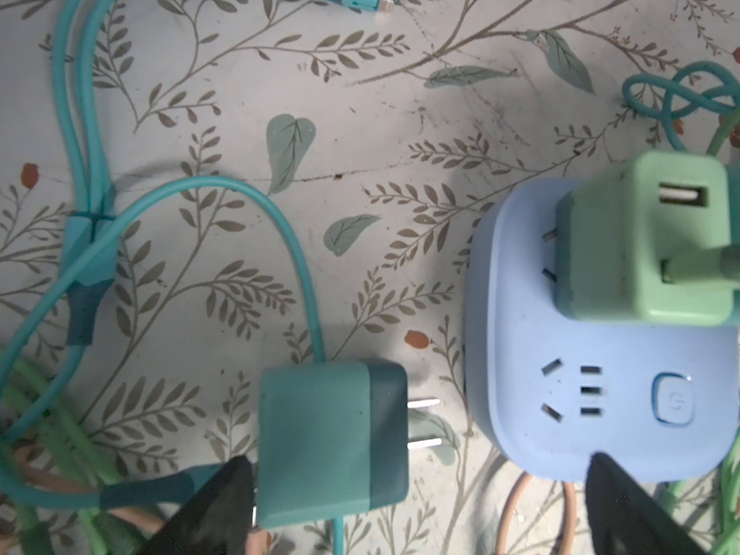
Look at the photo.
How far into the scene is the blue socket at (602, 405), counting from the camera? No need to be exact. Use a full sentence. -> The camera is separated from the blue socket at (602, 405) by 5 inches.
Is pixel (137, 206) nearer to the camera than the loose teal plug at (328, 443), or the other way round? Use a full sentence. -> The loose teal plug at (328, 443) and pixel (137, 206) differ in depth, and the closer of them is the loose teal plug at (328, 443).
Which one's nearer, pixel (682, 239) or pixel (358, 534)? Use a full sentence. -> When pixel (682, 239) and pixel (358, 534) are compared by distance to the camera, the closer is pixel (682, 239).
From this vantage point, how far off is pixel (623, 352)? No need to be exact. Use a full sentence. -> In this image, the depth of pixel (623, 352) is roughly 5 inches.
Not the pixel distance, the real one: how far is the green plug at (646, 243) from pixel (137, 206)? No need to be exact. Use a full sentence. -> The straight-line distance between the green plug at (646, 243) and pixel (137, 206) is 6 inches.
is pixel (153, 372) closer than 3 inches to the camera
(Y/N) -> N.
